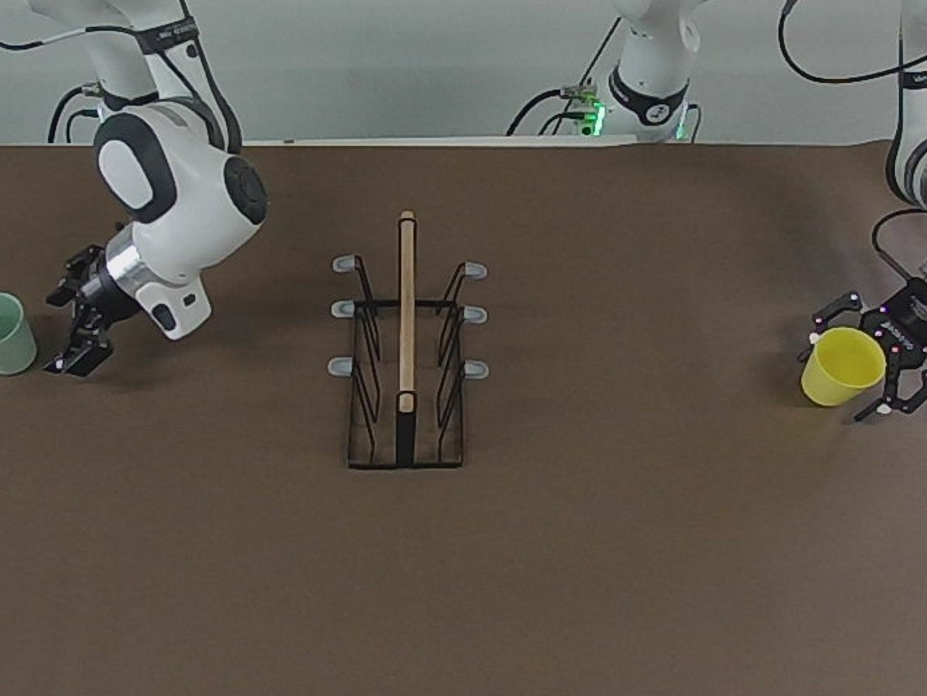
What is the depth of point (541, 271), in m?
1.116
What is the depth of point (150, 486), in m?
0.922
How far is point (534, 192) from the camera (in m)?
1.203
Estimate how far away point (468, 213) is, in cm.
117.2
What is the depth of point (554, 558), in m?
0.886
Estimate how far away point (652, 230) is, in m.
1.157
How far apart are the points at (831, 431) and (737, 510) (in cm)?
16.9
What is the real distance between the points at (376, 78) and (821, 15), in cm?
100.8
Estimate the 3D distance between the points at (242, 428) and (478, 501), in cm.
28.7
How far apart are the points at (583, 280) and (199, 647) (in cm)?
65.1
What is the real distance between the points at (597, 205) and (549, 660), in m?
0.630
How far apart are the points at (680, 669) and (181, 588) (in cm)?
51.6
